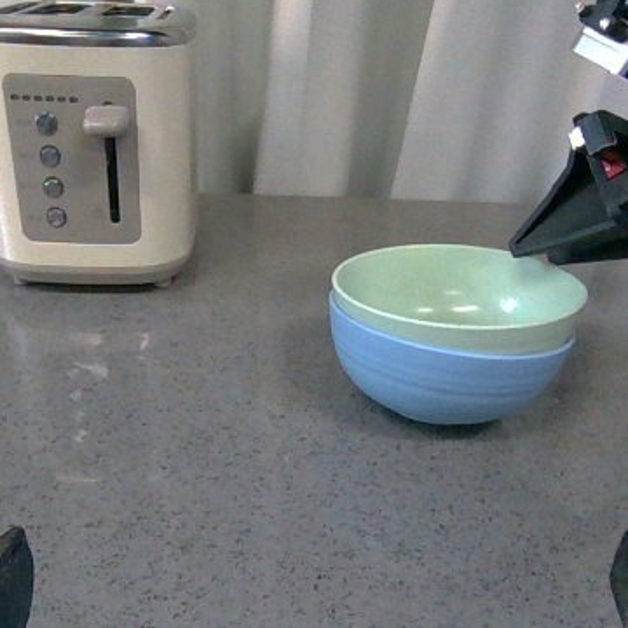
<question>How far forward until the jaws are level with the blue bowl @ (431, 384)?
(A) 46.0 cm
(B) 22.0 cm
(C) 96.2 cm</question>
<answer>B</answer>
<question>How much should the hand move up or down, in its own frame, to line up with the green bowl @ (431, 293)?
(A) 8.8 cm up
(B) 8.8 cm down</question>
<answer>B</answer>
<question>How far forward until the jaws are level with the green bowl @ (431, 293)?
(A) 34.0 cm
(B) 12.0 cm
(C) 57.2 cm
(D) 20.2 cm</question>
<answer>A</answer>
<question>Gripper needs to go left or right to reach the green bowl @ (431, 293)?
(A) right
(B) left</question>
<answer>A</answer>
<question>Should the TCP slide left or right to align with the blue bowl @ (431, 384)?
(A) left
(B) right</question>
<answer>B</answer>
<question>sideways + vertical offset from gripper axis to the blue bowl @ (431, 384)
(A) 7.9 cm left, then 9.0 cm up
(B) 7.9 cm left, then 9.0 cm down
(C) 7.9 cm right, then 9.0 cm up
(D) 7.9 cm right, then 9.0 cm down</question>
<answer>D</answer>
